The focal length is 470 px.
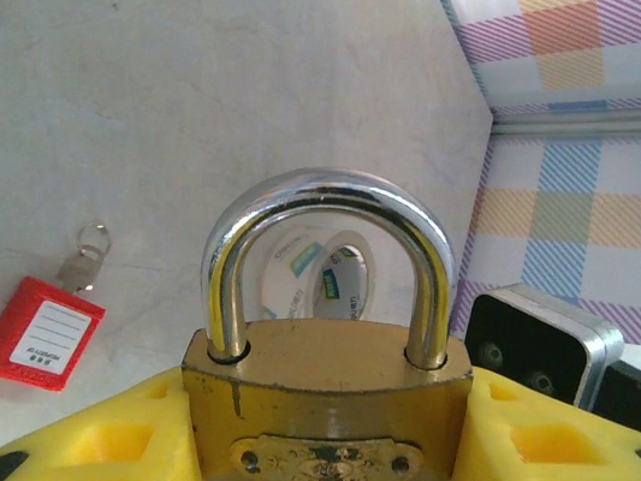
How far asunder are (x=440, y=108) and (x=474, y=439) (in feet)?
1.967

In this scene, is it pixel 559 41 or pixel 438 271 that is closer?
pixel 438 271

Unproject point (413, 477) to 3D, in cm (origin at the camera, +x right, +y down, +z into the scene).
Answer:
(1.6, 4.1, 8.2)

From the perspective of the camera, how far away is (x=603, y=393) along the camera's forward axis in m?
0.140

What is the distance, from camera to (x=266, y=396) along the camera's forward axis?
2.95 inches

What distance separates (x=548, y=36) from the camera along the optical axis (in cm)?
64.0

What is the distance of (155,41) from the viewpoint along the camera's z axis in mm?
277

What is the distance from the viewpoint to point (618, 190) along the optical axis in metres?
0.734

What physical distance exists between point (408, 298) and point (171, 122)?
1.300 feet

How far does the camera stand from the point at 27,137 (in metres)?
0.228

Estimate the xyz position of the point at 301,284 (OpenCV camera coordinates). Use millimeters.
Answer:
(-14, 32, 350)

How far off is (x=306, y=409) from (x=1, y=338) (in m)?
0.204

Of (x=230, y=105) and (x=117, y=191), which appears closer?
(x=117, y=191)

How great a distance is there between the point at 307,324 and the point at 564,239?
76.8cm

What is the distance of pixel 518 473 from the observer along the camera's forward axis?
6.1cm

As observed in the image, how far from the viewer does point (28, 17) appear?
22.2 cm

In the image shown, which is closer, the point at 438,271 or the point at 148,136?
the point at 438,271
